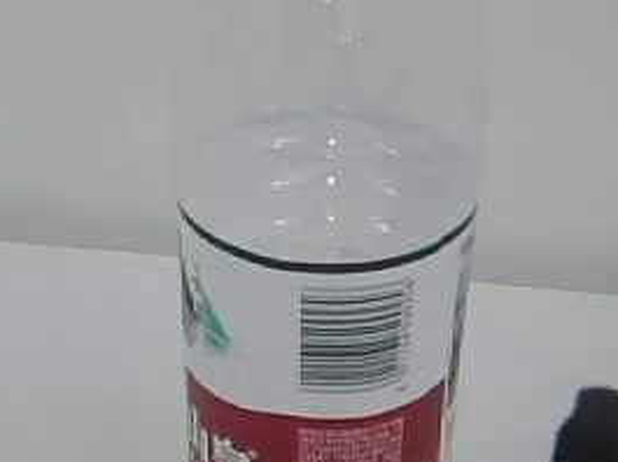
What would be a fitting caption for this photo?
A clear plastic bottle with a red and white label stands in front of a plain pale background.

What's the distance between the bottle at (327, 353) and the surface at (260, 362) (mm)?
14 mm.

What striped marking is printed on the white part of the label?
A barcode

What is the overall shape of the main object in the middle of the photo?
It is a rounded cylinder.

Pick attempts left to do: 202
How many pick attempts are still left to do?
There are 202 pick attempts left to do.

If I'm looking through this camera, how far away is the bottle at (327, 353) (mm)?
225 mm.

